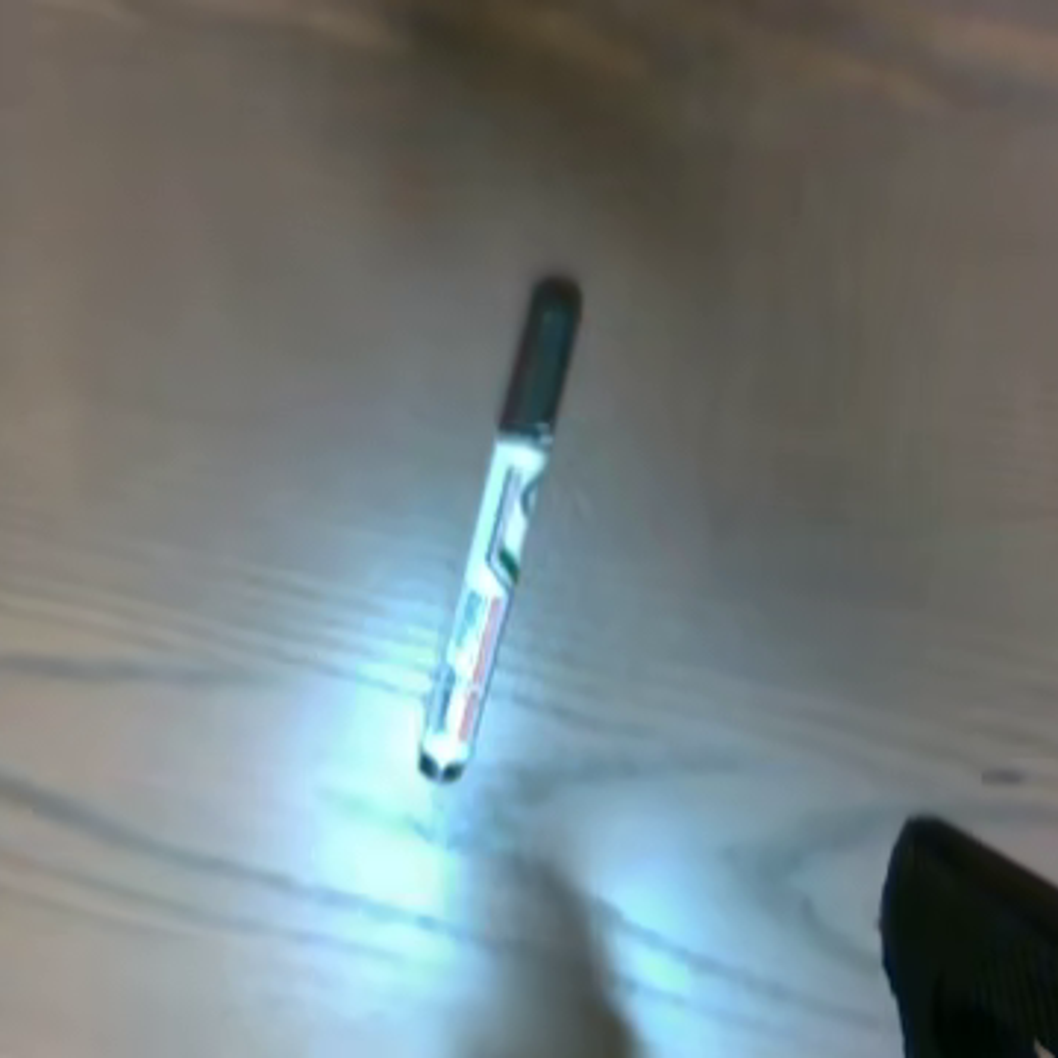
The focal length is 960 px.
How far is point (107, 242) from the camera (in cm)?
26.3
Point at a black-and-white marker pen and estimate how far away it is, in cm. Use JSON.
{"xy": [495, 545], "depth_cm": 25.4}
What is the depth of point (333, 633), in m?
0.280
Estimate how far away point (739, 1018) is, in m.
0.293
